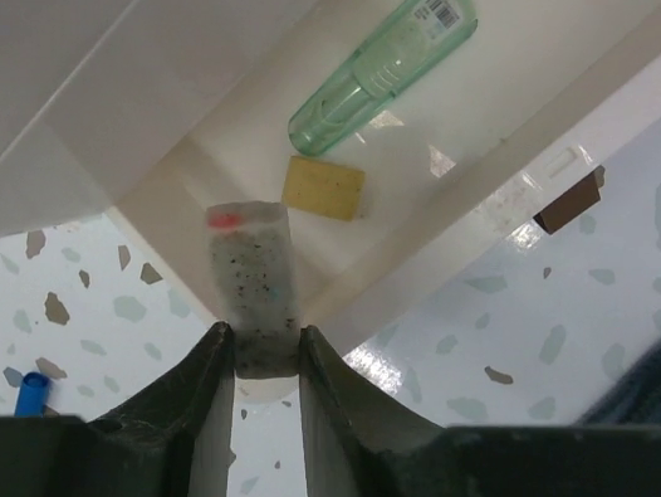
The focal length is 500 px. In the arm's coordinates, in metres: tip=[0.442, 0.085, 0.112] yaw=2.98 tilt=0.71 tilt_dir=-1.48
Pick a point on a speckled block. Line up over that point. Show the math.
Speckled block: at (251, 273)
Going straight down, the gripper lands at: (266, 334)
Error right in the picture ≈ 0.000 m
Error up in the picture ≈ 0.022 m
Picture right, in the arm's axes = (cos(yaw), sin(yaw)) = (cos(2.98), sin(2.98)) = (-0.987, 0.161)
Picture up, in the arm's axes = (-sin(yaw), cos(yaw)) = (-0.161, -0.987)
Move = error right · picture right + error up · picture up = 0.000 · (-0.987, 0.161) + 0.022 · (-0.161, -0.987) = (-0.004, -0.022) m
New position = tip + move = (0.442, 0.085) + (-0.004, -0.022) = (0.438, 0.063) m
Length of the move = √((-0.004)² + (-0.022)²) = 0.022 m
Lined up to begin with (within 0.02 m)? 0.022 ≥ 0.02, so no
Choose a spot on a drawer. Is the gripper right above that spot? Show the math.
Drawer: at (513, 91)
Going straight down, the gripper lands at: (266, 334)
Error right in the picture ≈ 0.086 m
Error up in the picture ≈ 0.082 m
Picture right, in the arm's axes = (cos(yaw), sin(yaw)) = (cos(2.98), sin(2.98)) = (-0.987, 0.161)
Picture up, in the arm's axes = (-sin(yaw), cos(yaw)) = (-0.161, -0.987)
Move = error right · picture right + error up · picture up = 0.086 · (-0.987, 0.161) + 0.082 · (-0.161, -0.987) = (-0.098, -0.067) m
New position = tip + move = (0.442, 0.085) + (-0.098, -0.067) = (0.344, 0.018) m
Length of the move = √((-0.098)² + (-0.067)²) = 0.119 m
Lined up (within 0.02 m)? 0.119 ≥ 0.02, so no
